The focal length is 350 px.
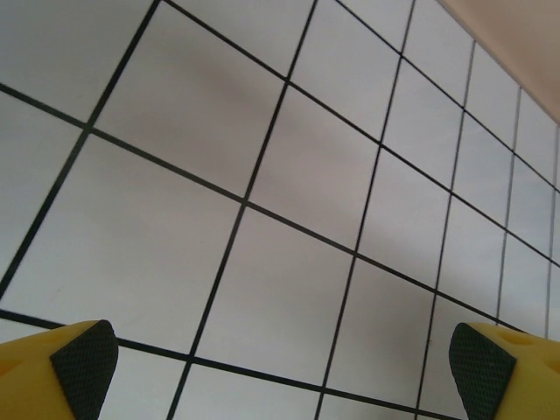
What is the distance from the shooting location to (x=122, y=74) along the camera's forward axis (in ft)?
0.655

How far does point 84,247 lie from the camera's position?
0.179 metres

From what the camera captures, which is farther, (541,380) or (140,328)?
(140,328)

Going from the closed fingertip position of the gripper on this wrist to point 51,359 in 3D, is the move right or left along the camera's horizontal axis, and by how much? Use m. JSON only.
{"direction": "left", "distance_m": 0.049}

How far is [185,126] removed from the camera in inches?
8.45

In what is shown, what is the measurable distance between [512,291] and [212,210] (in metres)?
0.344

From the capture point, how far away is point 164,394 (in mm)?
189

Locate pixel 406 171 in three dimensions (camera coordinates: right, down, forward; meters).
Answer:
(0.115, -0.036, 0.310)

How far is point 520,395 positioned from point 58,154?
0.682ft

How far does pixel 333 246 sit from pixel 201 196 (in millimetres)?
106

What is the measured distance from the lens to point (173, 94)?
21.3 cm

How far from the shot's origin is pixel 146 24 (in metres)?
0.210

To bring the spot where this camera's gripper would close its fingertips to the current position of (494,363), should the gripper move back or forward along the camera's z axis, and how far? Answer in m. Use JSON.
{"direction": "back", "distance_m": 0.017}

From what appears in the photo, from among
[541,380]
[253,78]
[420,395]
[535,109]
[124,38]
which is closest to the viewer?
[541,380]

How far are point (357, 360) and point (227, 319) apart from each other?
0.111 metres

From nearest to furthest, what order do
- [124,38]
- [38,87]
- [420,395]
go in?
[38,87] → [124,38] → [420,395]

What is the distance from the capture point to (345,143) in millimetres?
278

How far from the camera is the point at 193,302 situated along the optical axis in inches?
8.01

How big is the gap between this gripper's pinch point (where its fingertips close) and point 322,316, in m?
0.161

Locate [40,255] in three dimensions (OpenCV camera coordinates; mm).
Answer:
(-118, 21, 170)

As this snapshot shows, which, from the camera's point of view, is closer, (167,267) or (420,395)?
(167,267)

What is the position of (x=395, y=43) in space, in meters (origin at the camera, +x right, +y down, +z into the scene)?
(0.112, -0.160, 0.326)

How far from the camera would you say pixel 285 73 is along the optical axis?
258 mm

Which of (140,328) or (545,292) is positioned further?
(545,292)

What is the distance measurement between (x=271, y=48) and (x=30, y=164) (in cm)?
17.5

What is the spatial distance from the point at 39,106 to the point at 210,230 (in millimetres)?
111

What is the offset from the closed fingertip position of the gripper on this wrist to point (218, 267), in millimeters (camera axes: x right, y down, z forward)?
(-38, 0, 120)
